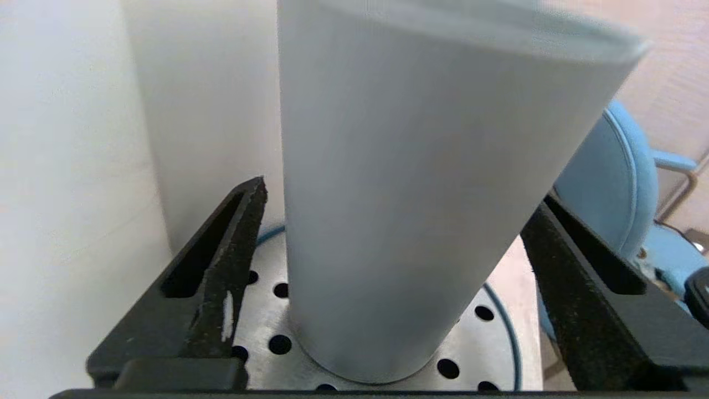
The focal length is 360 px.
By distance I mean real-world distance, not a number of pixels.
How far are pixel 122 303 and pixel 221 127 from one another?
0.221ft

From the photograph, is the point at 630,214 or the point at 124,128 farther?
the point at 630,214

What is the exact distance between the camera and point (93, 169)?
0.092 m

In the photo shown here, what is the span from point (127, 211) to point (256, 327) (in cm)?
7.0

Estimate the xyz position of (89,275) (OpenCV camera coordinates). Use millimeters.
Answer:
(-80, 21, 108)

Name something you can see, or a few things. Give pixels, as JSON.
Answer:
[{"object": "cup", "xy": [410, 189]}]

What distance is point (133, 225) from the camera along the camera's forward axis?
4.23 inches

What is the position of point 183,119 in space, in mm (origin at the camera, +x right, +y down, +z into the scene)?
(-51, -25, 106)

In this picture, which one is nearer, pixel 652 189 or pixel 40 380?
pixel 40 380

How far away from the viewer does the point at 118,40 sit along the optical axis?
0.272 ft

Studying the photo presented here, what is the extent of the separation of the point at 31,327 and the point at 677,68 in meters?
1.243

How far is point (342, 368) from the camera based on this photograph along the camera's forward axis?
0.126 m

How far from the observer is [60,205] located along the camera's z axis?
3.63 inches

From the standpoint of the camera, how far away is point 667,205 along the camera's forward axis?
1.017 m

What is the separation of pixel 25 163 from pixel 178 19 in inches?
1.97

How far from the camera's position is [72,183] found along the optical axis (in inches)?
3.59

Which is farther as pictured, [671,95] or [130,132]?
[671,95]

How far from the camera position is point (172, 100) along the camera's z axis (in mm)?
100
